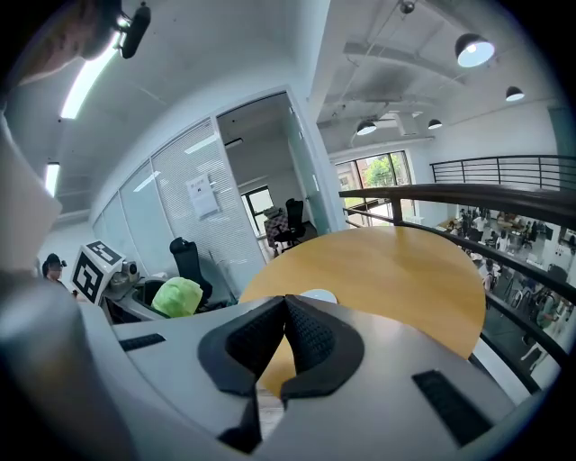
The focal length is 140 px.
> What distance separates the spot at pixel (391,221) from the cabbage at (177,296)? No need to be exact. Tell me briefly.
It's about 1.2 meters.
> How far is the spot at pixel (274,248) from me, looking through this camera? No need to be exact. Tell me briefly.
Its depth is about 3.2 meters.
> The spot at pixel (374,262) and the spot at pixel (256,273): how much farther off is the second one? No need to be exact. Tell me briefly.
Something like 1.1 meters.
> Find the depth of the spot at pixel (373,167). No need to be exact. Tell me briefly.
The spot at pixel (373,167) sits about 4.7 meters away.
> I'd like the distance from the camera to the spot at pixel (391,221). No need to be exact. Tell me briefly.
Somewhere near 0.9 meters.
